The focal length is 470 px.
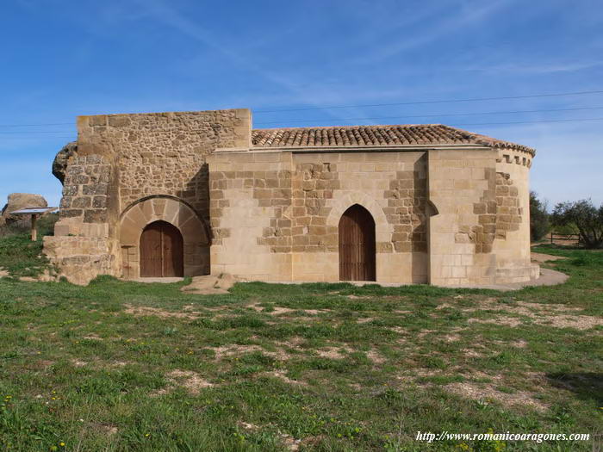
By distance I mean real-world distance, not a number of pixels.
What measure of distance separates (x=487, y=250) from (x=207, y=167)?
8.00 meters

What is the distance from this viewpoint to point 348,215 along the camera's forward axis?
12.9 meters

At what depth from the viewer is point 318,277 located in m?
12.7

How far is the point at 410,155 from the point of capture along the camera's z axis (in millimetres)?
12719

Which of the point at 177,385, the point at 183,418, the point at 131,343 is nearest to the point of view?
the point at 183,418

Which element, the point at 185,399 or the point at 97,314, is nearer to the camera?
the point at 185,399

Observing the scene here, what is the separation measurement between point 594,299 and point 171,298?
917cm

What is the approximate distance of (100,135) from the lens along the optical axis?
548 inches

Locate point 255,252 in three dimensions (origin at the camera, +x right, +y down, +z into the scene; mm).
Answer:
(-1221, 708, 12555)

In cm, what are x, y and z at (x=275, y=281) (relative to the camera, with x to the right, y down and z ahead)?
(-69, 145, 1249)

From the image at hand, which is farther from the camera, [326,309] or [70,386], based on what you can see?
[326,309]

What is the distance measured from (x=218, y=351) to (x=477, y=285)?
8490mm

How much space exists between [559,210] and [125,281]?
32.6 meters

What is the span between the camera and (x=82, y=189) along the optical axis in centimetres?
1289

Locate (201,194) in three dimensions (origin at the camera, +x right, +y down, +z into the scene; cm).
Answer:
(-286, -91, 1351)

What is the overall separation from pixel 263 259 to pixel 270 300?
3.00m

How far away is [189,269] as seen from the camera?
1347 centimetres

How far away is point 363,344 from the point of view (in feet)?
20.9

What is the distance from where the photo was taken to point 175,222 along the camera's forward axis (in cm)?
1348

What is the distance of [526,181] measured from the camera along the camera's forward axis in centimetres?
1416

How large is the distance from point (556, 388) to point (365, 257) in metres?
8.14

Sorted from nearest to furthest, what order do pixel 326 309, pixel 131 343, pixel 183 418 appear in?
pixel 183 418, pixel 131 343, pixel 326 309

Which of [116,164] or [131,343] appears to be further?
[116,164]
